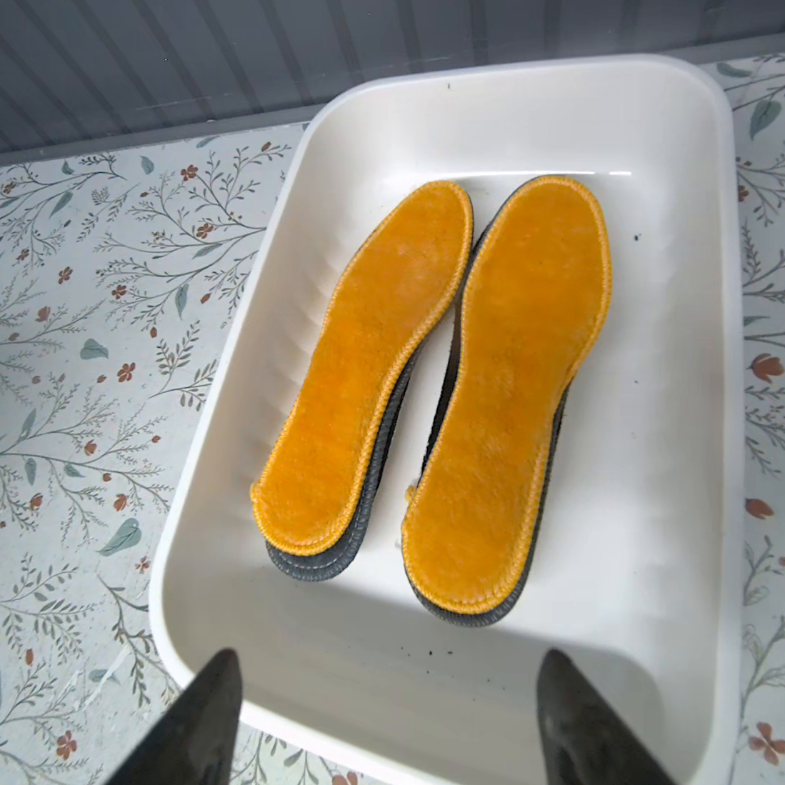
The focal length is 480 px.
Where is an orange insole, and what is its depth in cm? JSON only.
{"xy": [536, 300], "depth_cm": 27.2}
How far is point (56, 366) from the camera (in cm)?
40.6
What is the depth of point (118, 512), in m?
0.337
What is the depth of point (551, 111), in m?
0.298
